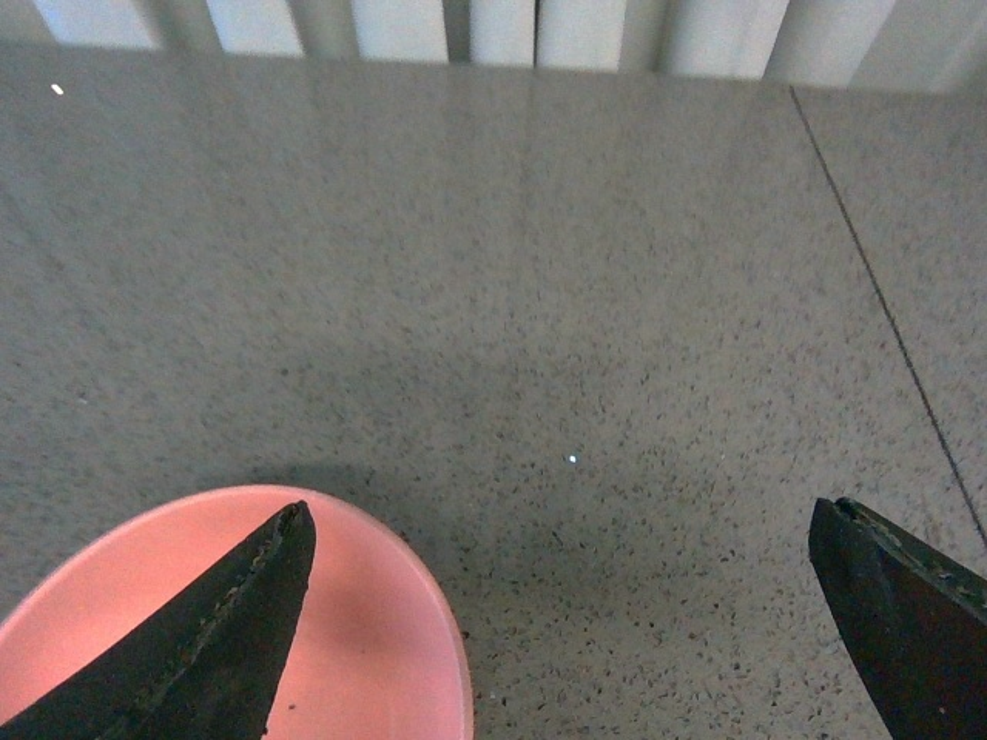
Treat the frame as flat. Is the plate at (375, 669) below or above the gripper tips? The plate at (375, 669) appears below the gripper tips in the frame.
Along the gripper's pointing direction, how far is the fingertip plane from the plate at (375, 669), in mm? Around 61 mm forward.
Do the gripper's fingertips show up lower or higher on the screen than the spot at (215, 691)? The gripper's fingertips are higher in the image.
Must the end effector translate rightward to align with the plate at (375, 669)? No.
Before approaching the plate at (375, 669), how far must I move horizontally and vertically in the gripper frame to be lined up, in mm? Go 51 mm left and 131 mm down.
